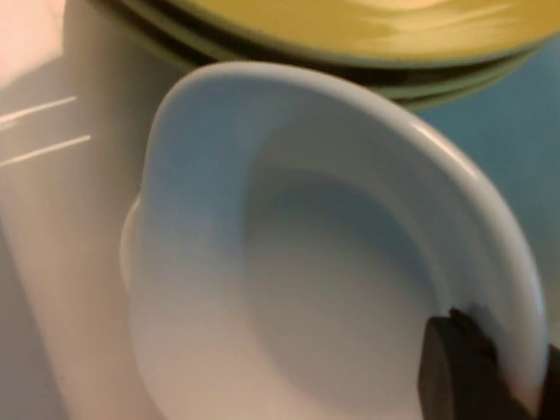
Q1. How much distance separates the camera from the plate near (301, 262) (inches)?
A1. Around 6.2 in

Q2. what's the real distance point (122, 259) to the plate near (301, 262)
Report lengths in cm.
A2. Around 9.8 cm

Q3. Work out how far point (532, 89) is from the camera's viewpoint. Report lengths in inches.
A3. Around 12.0 in

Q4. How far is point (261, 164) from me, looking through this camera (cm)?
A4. Around 15.3 cm

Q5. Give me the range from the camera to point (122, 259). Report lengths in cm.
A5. Around 22.3 cm

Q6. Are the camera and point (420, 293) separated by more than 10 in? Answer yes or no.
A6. No

